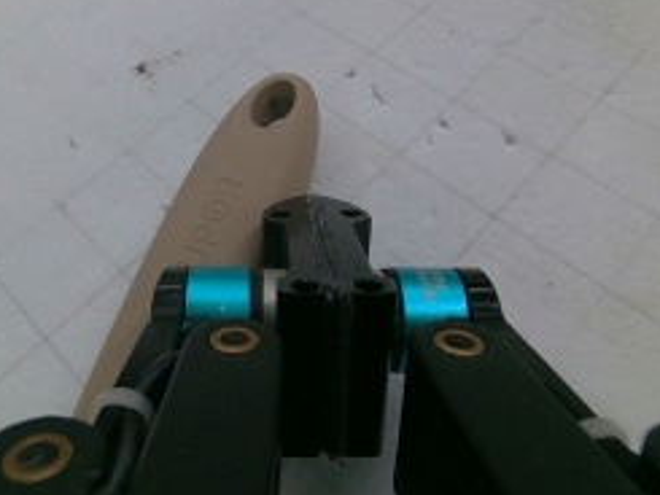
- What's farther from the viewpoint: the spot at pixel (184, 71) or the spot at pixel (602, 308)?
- The spot at pixel (184, 71)
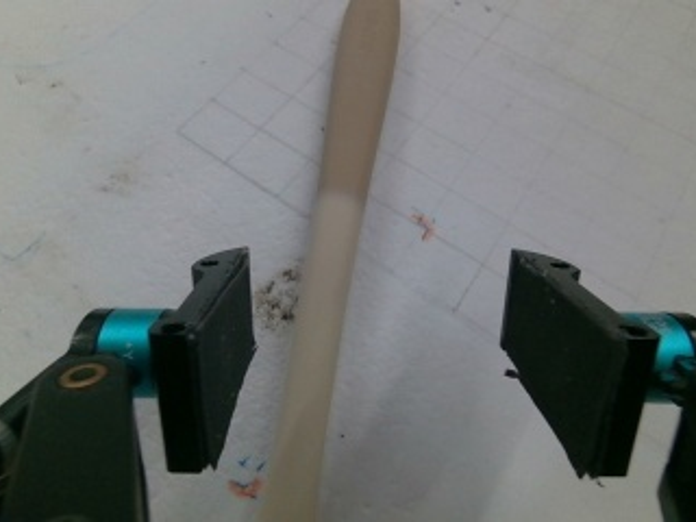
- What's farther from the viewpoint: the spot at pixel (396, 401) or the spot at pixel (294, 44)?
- The spot at pixel (294, 44)
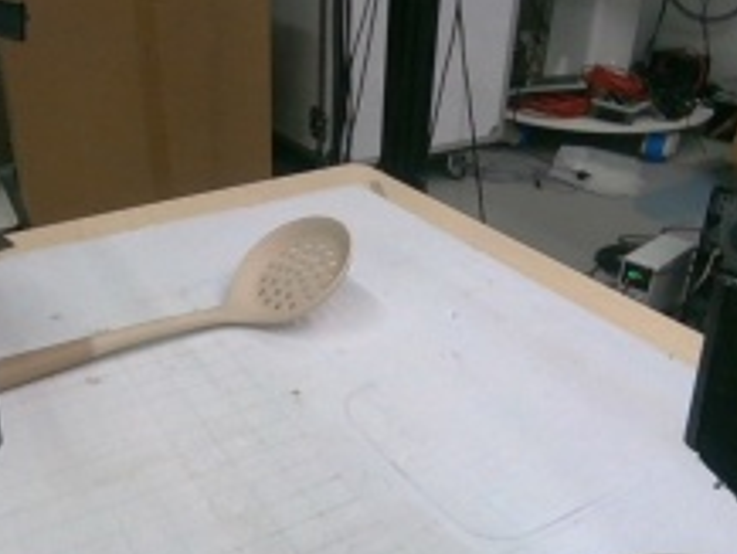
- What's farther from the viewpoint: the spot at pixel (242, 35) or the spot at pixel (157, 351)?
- The spot at pixel (242, 35)
